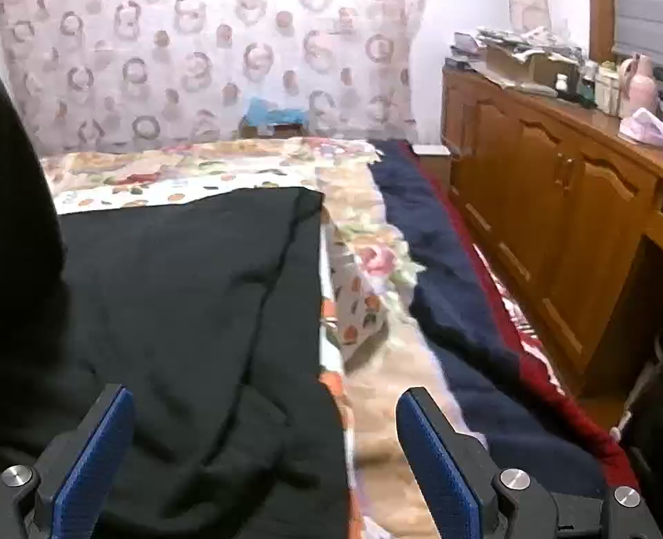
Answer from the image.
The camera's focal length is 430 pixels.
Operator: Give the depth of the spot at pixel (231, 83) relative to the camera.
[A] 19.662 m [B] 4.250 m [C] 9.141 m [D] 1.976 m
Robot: [D] 1.976 m
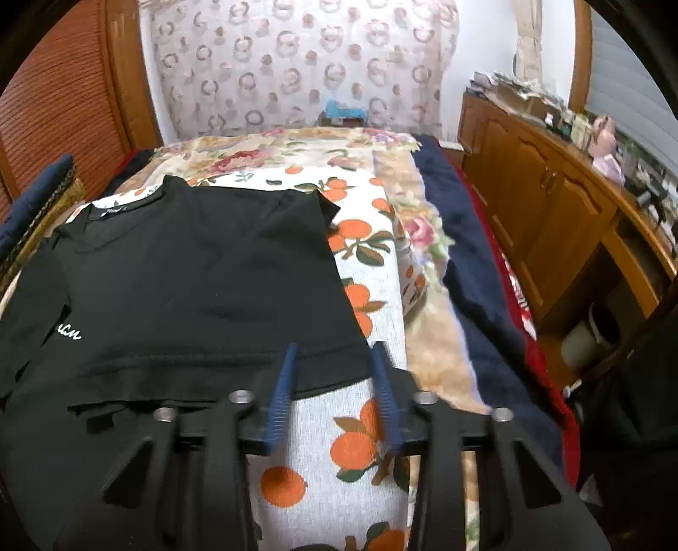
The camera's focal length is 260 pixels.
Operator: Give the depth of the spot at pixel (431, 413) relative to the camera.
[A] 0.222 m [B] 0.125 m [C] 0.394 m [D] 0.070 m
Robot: [D] 0.070 m
